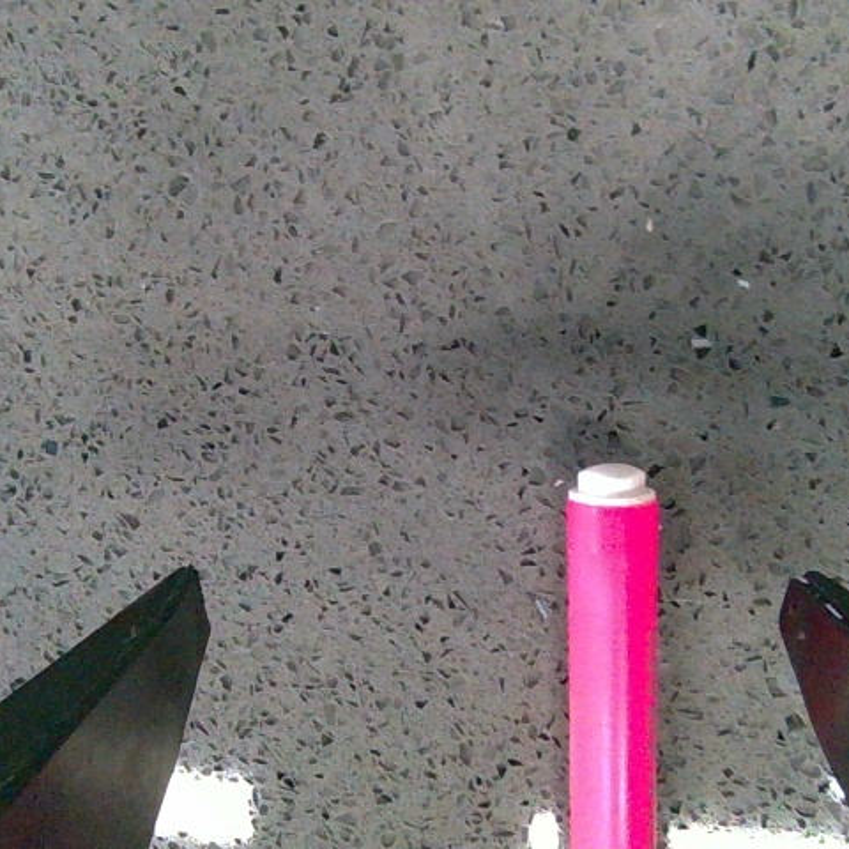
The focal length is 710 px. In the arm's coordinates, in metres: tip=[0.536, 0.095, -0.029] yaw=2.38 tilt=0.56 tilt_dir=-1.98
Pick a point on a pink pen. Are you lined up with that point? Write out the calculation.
Pink pen: pixel (612, 508)
Going straight down, the gripper lands at: (501, 551)
Gap right in the image ~ 0.019 m
Gap up in the image ~ 0.010 m
Image right, in the arm's axes = (cos(yaw), sin(yaw)) = (cos(2.38), sin(2.38)) = (-0.724, 0.690)
Image up, in the arm's axes = (-sin(yaw), cos(yaw)) = (-0.690, -0.724)
Move = gap right * image right + gap up * image up = 0.019 * (-0.724, 0.690) + 0.010 * (-0.690, -0.724) = (-0.021, 0.006) m
New position = tip + move = (0.536, 0.095) + (-0.021, 0.006) = (0.515, 0.101) m
Distance to move = sqrt((-0.021)**2 + 0.006**2) = 0.022 m
Lined up (within 0.02 m)? 0.022 >= 0.02, so no
